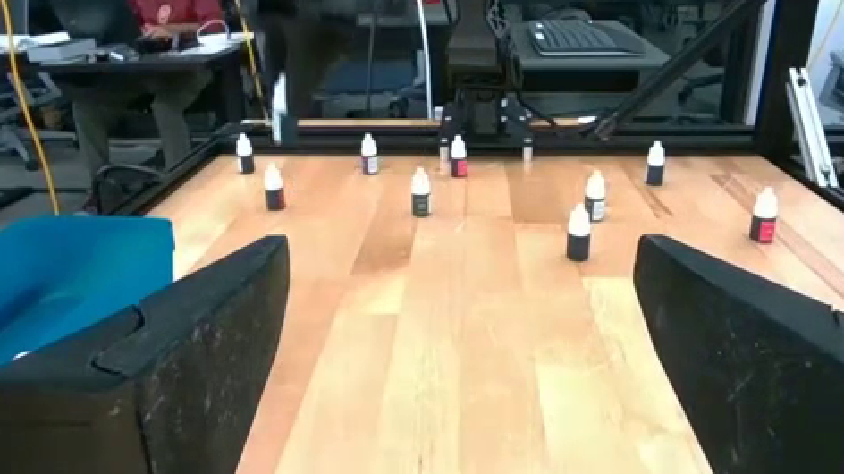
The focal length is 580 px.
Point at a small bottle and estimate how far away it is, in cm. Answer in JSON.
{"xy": [762, 228], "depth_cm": 51.1}
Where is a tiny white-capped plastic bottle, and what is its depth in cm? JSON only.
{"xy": [245, 163], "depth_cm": 71.9}
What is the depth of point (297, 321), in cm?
42.0
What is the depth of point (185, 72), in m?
1.974
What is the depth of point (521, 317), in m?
0.416
